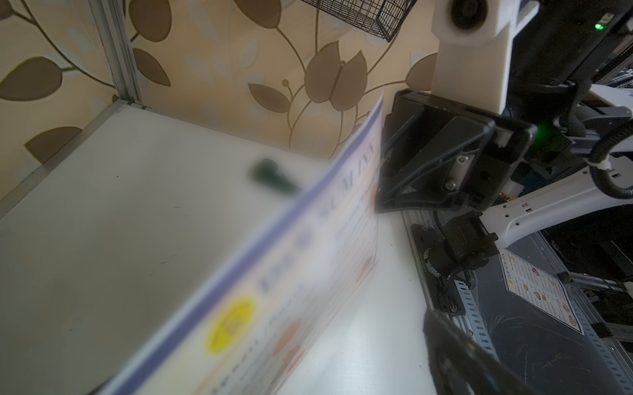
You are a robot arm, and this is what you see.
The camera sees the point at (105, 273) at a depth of 30.6 centimetres.
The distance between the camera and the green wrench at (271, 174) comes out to 48.8 centimetres.
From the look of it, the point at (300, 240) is 8.5 centimetres from the camera.
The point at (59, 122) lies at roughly 39.3 centimetres from the camera.
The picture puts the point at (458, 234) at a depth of 43.4 centimetres.
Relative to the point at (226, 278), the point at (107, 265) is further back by 25.0 centimetres.
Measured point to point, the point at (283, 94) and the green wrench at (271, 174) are 21.2 centimetres apart.
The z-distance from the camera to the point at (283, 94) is 56.0 centimetres.
